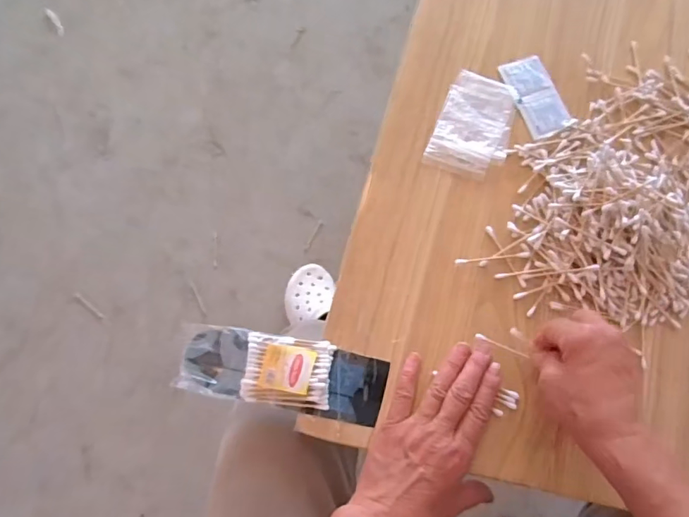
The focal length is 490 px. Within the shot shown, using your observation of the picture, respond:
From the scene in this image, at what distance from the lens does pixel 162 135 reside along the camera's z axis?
3.861ft

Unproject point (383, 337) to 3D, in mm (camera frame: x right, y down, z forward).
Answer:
(38, 74, 448)

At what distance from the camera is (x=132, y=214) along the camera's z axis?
1.114 m

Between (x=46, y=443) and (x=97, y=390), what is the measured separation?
0.126 meters

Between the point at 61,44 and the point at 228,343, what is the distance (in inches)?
43.21

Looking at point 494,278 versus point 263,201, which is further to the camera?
point 263,201

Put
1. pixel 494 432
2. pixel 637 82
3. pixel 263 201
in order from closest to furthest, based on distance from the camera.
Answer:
pixel 494 432
pixel 637 82
pixel 263 201

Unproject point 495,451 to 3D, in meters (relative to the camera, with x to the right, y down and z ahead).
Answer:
(0.133, 0.169, 0.400)

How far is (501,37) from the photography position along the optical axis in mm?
568

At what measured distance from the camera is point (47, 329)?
102.0 centimetres

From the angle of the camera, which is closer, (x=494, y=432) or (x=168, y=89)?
(x=494, y=432)

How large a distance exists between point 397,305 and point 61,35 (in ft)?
3.891

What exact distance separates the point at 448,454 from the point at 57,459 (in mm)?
864

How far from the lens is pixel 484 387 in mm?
406

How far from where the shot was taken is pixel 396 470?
0.379 metres

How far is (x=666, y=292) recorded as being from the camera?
0.424 metres

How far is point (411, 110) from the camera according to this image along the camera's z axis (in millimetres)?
541

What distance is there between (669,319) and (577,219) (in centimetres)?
12.8

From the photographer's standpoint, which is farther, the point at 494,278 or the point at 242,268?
the point at 242,268

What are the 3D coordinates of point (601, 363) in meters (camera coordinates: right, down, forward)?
(0.183, 0.075, 0.321)

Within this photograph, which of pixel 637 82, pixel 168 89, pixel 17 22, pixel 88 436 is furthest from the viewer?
pixel 17 22

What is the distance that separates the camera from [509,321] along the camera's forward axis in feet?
1.445

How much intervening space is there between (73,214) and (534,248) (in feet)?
3.263
